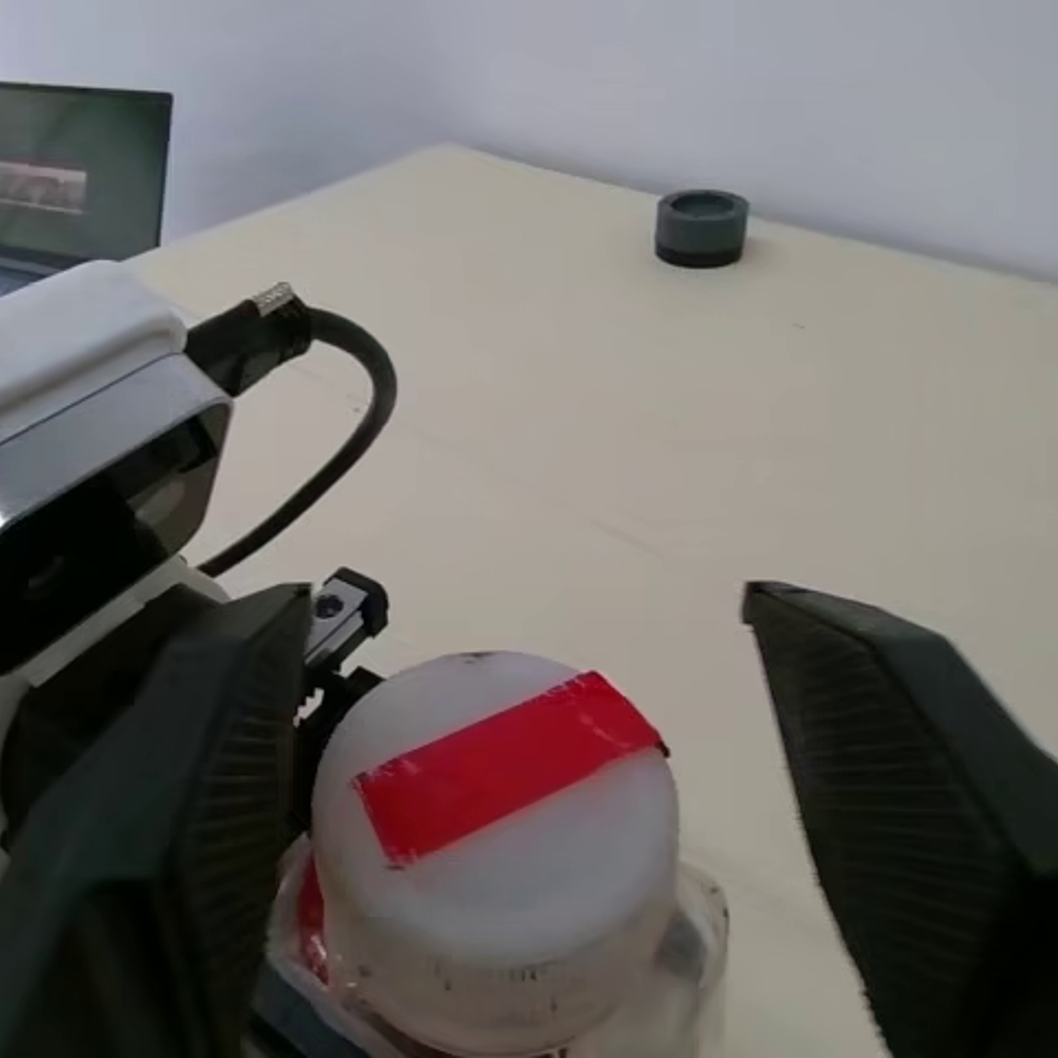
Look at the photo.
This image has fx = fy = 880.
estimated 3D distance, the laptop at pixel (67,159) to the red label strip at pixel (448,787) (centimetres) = 102.6
